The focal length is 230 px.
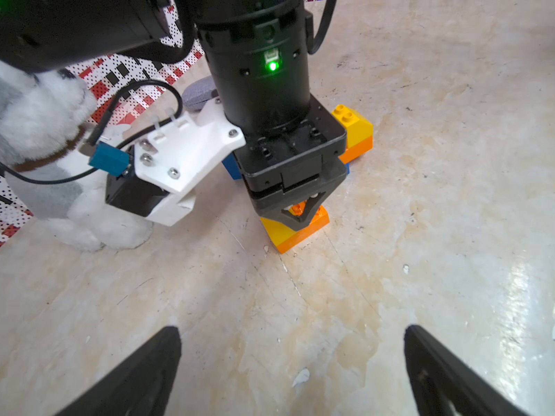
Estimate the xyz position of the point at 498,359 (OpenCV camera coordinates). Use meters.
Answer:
(0.158, 0.101, 0.159)

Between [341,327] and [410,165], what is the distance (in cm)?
18.3

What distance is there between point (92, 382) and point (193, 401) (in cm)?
12.0

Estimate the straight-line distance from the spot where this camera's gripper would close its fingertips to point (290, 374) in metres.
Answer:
0.13

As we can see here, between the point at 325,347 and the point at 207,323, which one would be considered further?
the point at 207,323

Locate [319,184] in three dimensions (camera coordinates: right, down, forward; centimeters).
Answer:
(2.8, -1.4, 15.5)

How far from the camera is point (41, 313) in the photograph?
0.32 meters

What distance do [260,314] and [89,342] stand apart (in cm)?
20.2

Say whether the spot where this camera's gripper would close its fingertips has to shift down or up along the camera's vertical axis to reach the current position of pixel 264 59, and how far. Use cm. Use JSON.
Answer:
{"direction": "up", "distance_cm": 11.5}

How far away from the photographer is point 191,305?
25.6cm

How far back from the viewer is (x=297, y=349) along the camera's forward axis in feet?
0.66

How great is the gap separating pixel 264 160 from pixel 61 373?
1.047 ft

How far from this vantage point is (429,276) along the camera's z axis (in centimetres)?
19.8

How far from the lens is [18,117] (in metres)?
0.22

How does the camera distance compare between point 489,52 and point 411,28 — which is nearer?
point 489,52

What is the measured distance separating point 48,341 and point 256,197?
329mm

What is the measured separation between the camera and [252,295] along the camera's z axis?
0.791 ft

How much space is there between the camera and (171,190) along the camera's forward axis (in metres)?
0.15

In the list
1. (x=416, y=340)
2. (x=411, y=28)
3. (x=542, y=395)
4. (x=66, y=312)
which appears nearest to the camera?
(x=416, y=340)

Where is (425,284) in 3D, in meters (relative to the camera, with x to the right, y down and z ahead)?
(0.129, 0.062, 0.197)

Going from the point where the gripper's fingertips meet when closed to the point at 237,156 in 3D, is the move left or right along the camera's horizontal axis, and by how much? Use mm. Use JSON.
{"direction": "left", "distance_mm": 28}

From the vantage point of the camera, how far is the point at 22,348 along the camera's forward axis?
0.973 ft

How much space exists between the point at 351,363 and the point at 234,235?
173 millimetres

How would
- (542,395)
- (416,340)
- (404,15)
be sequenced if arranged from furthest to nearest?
1. (404,15)
2. (542,395)
3. (416,340)

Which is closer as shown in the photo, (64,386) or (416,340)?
(416,340)

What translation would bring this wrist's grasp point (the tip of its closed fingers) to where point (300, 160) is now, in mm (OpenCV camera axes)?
(8, -75, 37)

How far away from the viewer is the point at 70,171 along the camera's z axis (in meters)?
0.27
